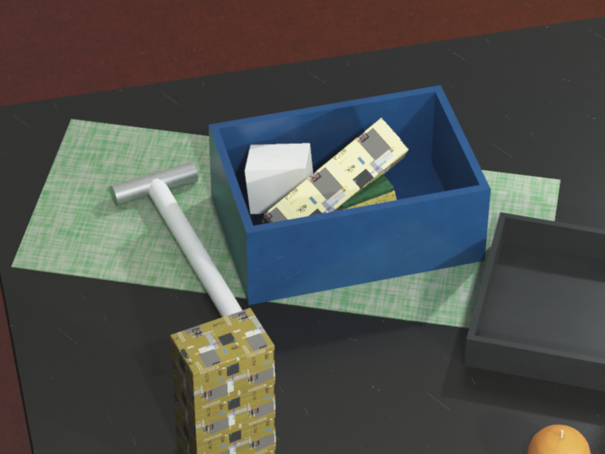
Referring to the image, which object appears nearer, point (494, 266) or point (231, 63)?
point (494, 266)

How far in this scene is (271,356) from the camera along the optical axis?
2250 mm

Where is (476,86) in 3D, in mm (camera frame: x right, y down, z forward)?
(234, -189, 2837)

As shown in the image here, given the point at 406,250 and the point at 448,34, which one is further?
the point at 448,34

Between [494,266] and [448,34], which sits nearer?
[494,266]

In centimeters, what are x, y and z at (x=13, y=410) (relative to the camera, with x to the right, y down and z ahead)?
(-46.9, 29.8, 341.1)

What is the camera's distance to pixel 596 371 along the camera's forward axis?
2418mm

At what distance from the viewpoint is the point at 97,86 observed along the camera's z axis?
4.003 m

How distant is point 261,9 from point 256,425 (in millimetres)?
1971

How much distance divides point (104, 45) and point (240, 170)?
1505mm

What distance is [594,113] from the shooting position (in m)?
2.796

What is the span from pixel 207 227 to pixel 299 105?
0.864 ft

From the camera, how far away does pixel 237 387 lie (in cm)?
225.9

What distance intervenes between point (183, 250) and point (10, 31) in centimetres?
164.9

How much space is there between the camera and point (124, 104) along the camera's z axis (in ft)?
9.219

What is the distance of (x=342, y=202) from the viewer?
253.2 centimetres

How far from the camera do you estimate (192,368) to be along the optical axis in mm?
2215
